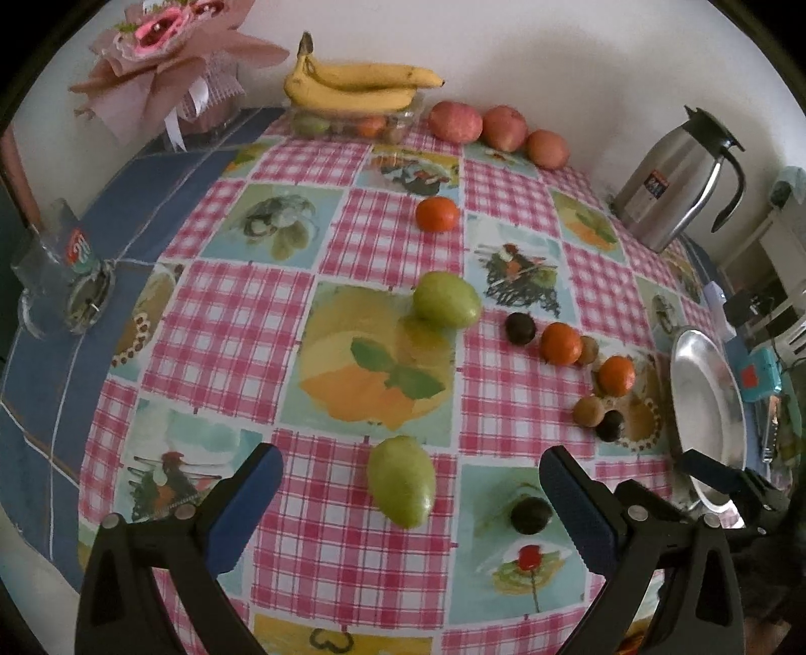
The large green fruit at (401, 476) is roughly 0.036 metres across.
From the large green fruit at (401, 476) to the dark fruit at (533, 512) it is 0.089 metres.
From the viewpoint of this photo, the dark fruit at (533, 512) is 0.163 metres away.
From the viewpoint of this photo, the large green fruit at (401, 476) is 0.150 metres away.
